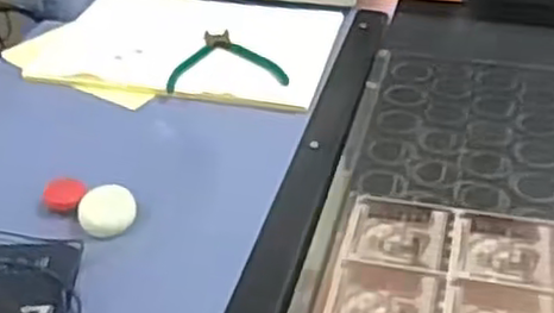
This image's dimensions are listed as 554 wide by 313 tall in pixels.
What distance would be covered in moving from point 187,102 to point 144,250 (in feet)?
0.738

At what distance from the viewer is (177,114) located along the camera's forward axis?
836 millimetres

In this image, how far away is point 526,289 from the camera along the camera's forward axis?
612 millimetres

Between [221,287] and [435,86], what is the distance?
36.7cm

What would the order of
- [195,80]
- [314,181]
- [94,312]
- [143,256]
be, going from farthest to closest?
[195,80], [314,181], [143,256], [94,312]

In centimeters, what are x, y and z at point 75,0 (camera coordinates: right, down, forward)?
(-25.1, -19.3, 102.9)

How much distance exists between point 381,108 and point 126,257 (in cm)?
31.1

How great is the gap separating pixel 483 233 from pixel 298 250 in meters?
0.151

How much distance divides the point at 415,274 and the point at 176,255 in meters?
0.188

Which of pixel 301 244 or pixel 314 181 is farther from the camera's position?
pixel 314 181

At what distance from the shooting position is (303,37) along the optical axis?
96.0cm

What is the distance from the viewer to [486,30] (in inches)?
40.03

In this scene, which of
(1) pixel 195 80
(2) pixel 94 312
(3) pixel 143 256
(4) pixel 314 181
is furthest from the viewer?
(1) pixel 195 80

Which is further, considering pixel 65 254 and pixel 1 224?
pixel 1 224

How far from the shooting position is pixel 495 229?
0.673 metres

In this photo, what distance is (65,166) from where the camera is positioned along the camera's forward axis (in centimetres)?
78.6

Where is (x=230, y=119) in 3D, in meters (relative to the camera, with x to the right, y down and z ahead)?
(-0.047, -0.036, 0.821)

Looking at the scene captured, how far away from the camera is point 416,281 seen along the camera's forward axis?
622 millimetres

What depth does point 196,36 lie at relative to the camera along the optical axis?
95.1cm

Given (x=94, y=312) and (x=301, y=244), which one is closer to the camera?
(x=94, y=312)

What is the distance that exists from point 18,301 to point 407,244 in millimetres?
298

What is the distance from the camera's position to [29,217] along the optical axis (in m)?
0.746

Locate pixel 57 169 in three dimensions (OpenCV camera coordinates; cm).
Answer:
(-20.7, 1.2, 78.1)
